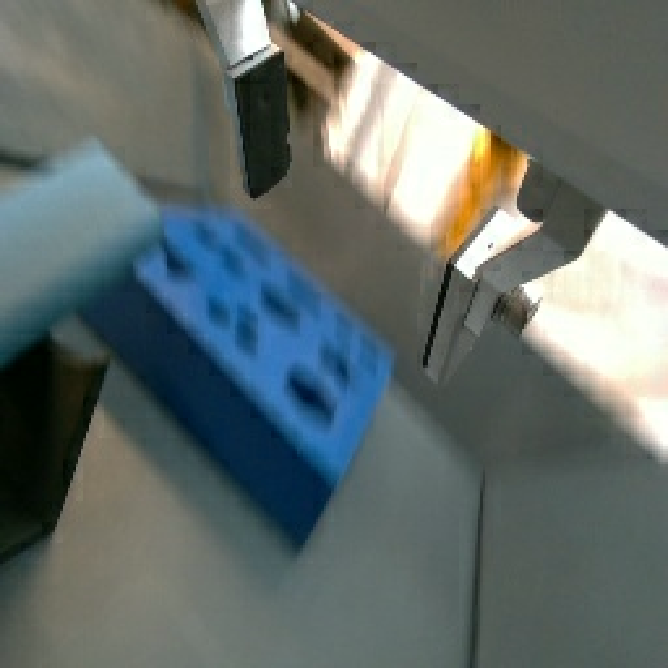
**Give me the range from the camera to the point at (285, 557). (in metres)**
0.250 m

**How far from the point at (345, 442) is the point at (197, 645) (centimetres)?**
12.7 cm

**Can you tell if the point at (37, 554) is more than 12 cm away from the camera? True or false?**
true

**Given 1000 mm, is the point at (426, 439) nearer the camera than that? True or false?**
true

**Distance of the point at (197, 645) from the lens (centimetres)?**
18.6 cm

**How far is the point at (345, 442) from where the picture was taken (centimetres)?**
27.5 cm

